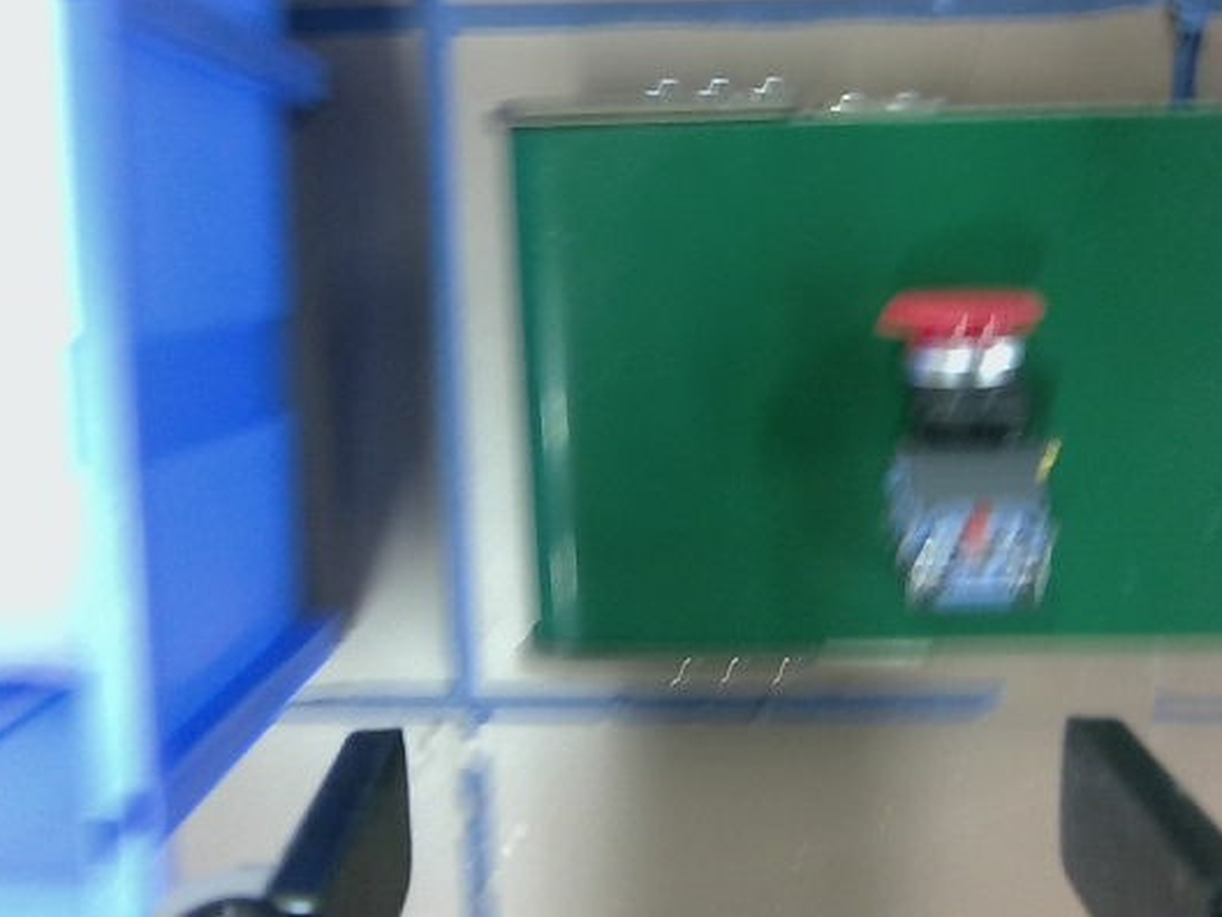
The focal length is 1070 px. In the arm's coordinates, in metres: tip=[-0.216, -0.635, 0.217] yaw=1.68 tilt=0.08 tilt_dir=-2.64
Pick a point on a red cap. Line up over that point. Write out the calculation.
Red cap: pixel (917, 316)
Going straight down, the gripper lands at: (707, 552)
Error right in the picture ≈ 0.058 m
Error up in the picture ≈ 0.064 m
Picture right, in the arm's axes = (cos(yaw), sin(yaw)) = (cos(1.68), sin(1.68)) = (-0.109, 0.994)
Picture up, in the arm's axes = (-sin(yaw), cos(yaw)) = (-0.994, -0.109)
Move = error right × picture right + error up × picture up = 0.058 × (-0.109, 0.994) + 0.064 × (-0.994, -0.109) = (-0.070, 0.051) m
New position = tip + move = (-0.216, -0.635) + (-0.070, 0.051) = (-0.286, -0.584) m
Length of the move = √((-0.070)² + 0.051²) = 0.087 m
Lined up before the move (within 0.02 m)? 0.087 ≥ 0.02, so no
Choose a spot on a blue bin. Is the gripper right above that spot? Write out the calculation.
Blue bin: pixel (105, 626)
Going straight down, the gripper lands at: (707, 552)
Error right in the picture ≈ -0.134 m
Error up in the picture ≈ -0.001 m
Picture right, in the arm's axes = (cos(yaw), sin(yaw)) = (cos(1.68), sin(1.68)) = (-0.109, 0.994)
Picture up, in the arm's axes = (-sin(yaw), cos(yaw)) = (-0.994, -0.109)
Move = error right × picture right + error up × picture up = -0.134 × (-0.109, 0.994) + (-0.001) × (-0.994, -0.109) = (0.016, -0.133) m
New position = tip + move = (-0.216, -0.635) + (0.016, -0.133) = (-0.200, -0.768) m
Length of the move = √(0.016² + (-0.133)²) = 0.134 m
Lined up (within 0.02 m)? 0.134 ≥ 0.02, so no
